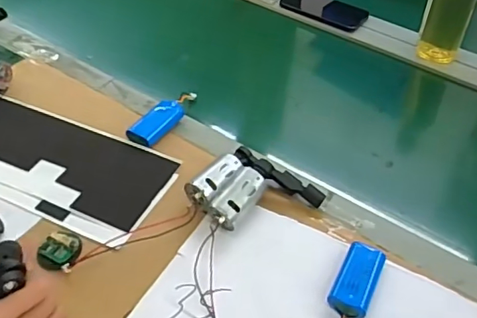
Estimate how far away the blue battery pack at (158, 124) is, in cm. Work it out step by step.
Edge pixels: (134, 142), (179, 102)
Real span ~ 7.2 cm
Span in pixels = sqrt((179 - 134)**2 + (142 - 102)**2) = 60 px
Focal length ~ 510 px
Distance from the camera = focal length * real span / span in pixels = 510 * 7.2 / 60 = 61.2 cm
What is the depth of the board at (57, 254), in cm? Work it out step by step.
Edge pixels: (36, 251), (81, 251)
Real span ~ 4.2 cm
Span in pixels = 81 - 36 = 45 px
Distance from the camera = focal length * real span / span in pixels = 510 * 4.2 / 45 = 47.6 cm
